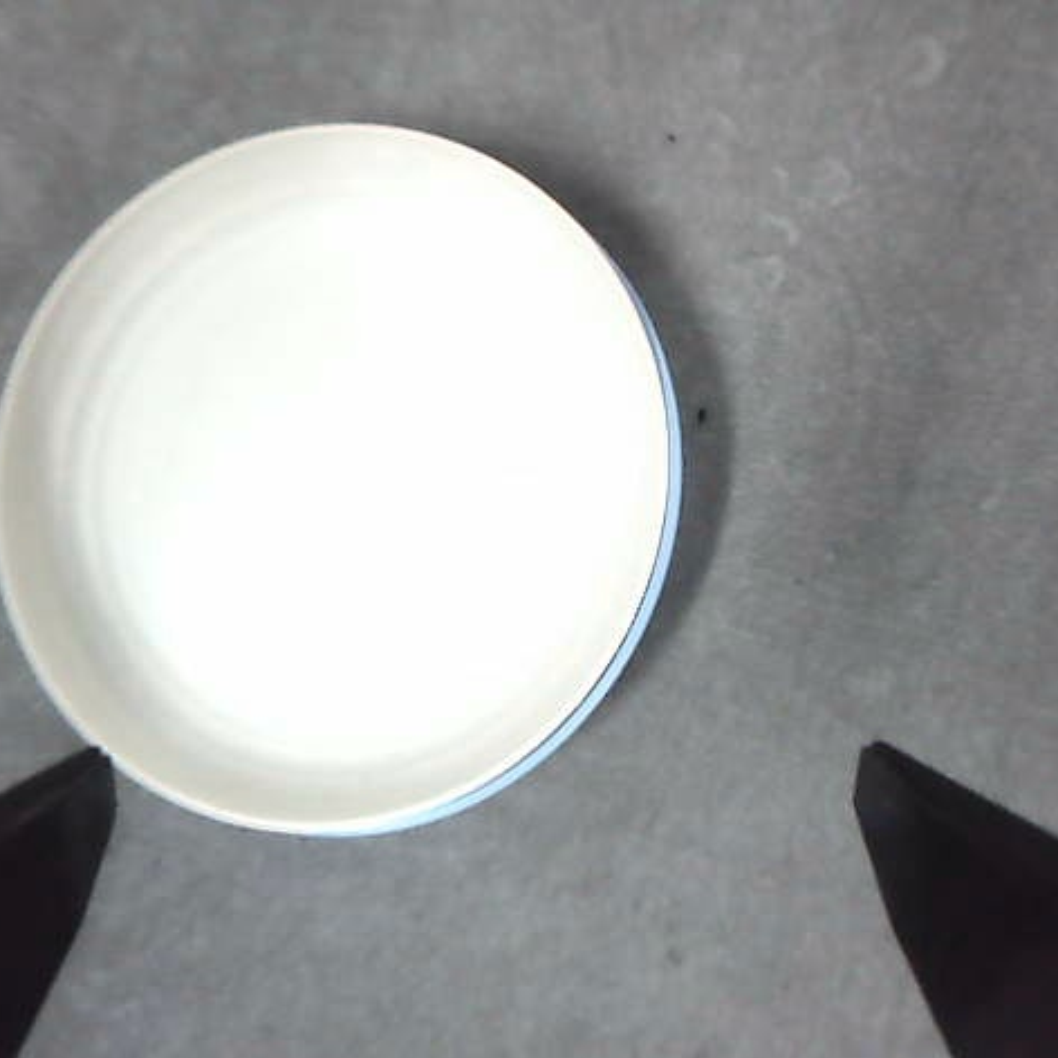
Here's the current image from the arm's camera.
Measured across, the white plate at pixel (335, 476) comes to 8 in.
